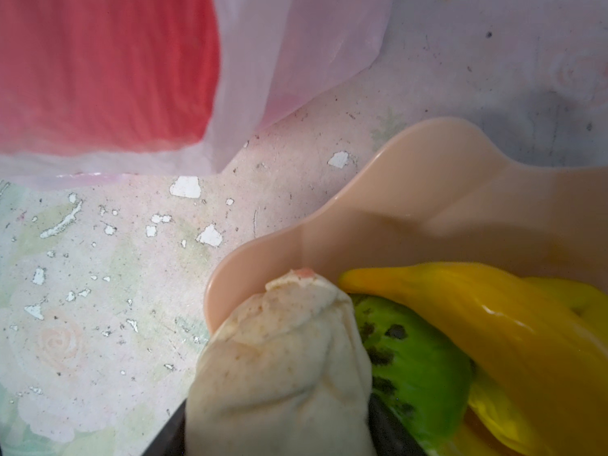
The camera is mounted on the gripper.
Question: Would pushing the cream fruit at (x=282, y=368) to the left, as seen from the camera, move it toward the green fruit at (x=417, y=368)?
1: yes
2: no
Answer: 2

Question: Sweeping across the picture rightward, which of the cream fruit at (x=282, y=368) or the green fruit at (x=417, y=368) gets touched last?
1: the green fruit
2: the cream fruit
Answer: 1

